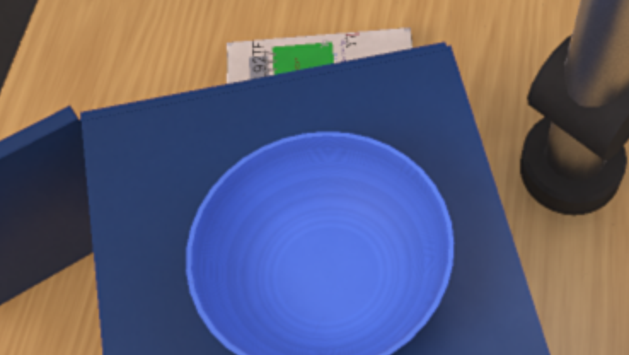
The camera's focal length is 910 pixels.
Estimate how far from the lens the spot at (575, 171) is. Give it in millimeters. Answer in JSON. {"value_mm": 787}
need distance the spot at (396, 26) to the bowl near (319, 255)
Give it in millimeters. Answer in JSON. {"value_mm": 386}
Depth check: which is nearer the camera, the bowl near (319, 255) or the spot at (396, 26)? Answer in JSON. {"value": "bowl near (319, 255)"}
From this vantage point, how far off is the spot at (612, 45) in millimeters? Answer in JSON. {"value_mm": 619}
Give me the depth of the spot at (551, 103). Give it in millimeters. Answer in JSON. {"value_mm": 716}
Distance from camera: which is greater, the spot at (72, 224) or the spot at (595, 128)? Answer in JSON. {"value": "spot at (72, 224)"}
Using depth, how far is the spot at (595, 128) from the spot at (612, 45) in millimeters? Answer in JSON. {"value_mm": 94}
